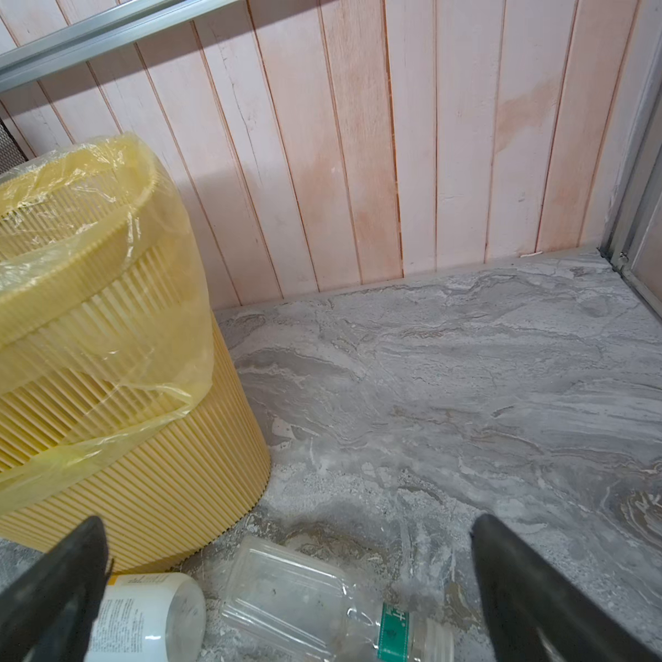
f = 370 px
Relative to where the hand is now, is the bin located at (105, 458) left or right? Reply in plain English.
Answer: I'm going with left.
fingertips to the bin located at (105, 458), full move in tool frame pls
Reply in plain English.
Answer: Go 11.7 cm to the left, 8.2 cm down and 10.7 cm forward.
